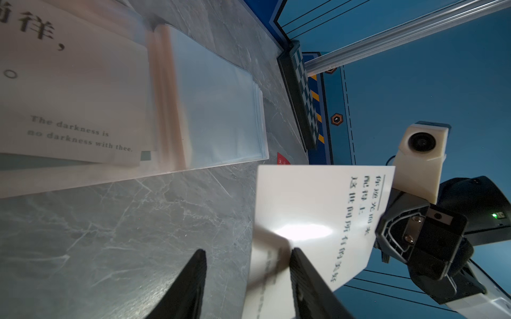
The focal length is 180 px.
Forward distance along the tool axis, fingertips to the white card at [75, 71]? 2.9 in
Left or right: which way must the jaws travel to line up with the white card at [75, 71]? left
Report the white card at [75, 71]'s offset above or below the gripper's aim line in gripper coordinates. up 3.2 in
